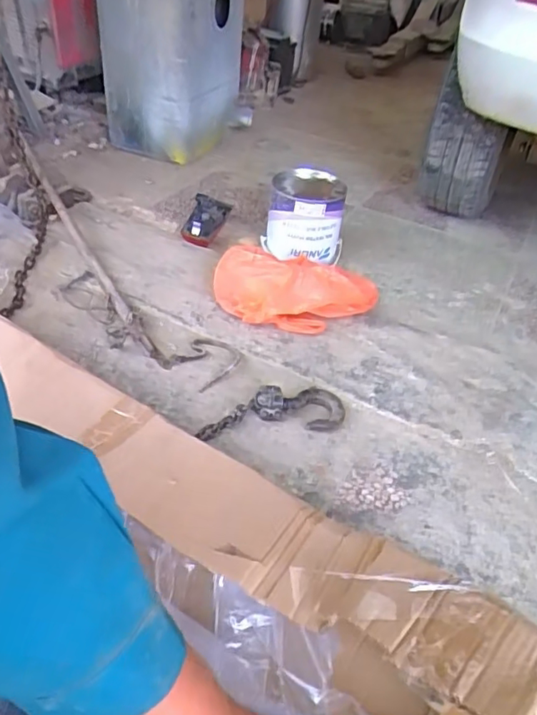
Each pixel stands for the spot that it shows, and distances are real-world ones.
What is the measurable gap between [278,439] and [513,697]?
17.21 inches

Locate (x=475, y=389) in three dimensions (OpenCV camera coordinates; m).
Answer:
(0.326, 0.050, 0.851)

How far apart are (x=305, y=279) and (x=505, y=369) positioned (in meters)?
0.366

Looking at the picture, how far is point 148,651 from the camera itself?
32.4cm

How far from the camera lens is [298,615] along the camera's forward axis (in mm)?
436

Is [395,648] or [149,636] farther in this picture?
[395,648]

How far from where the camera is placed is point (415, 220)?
1.345 metres

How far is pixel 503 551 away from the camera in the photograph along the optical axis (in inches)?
25.44

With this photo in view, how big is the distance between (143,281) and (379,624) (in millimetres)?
769

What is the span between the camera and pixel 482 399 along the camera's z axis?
0.835 meters

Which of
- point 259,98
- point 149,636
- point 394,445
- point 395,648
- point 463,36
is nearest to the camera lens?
point 149,636

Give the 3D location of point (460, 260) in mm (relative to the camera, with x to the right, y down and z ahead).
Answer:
(424, -215, 1191)

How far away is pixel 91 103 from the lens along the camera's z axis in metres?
1.884

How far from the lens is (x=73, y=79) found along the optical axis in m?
1.823

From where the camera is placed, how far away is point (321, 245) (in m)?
1.101

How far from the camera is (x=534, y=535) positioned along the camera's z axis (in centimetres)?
66.6

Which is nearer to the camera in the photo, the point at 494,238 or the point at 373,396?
the point at 373,396

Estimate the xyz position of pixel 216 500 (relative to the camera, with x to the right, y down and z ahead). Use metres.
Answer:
(-0.050, 0.139, 0.525)

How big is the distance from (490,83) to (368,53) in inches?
74.40

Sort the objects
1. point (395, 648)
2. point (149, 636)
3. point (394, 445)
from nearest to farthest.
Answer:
point (149, 636) < point (395, 648) < point (394, 445)

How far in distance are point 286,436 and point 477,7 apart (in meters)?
0.762

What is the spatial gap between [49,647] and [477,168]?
45.92 inches
